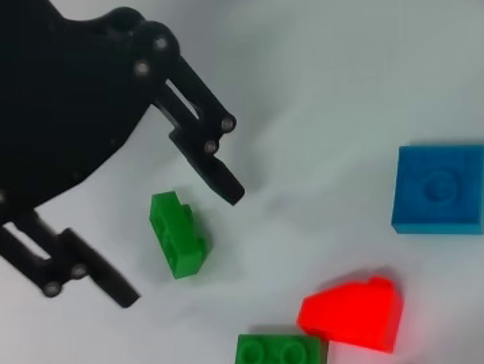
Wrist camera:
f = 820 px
The small green block — real length? Answer in centimeters. A rough figure will do. Reply in plain English.
Roughly 4 cm at its longest.
